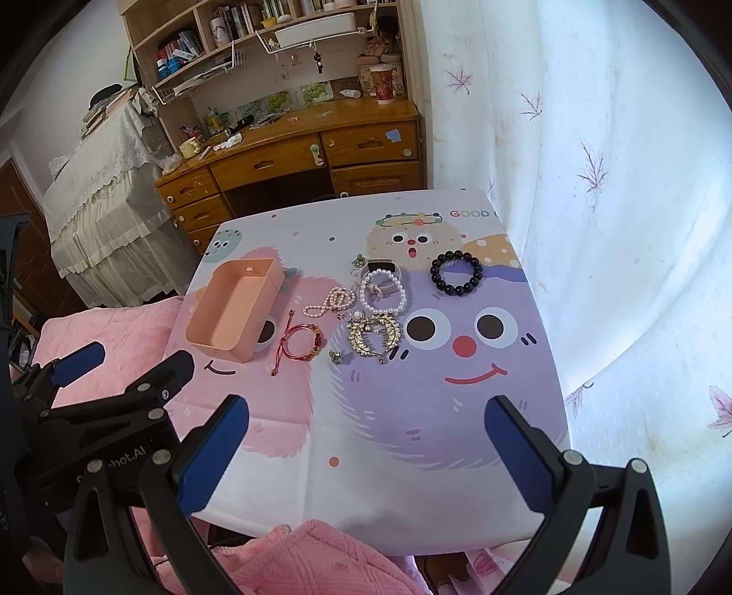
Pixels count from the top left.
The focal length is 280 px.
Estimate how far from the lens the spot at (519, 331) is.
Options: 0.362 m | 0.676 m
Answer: 0.362 m
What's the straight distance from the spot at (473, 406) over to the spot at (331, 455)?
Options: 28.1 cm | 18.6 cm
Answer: 18.6 cm
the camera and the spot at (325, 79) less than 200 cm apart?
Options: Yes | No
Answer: Yes
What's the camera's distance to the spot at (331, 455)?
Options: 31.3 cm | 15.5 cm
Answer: 31.3 cm
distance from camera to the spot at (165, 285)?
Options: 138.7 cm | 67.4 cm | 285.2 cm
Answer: 138.7 cm
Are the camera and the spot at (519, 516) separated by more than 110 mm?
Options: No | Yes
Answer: Yes
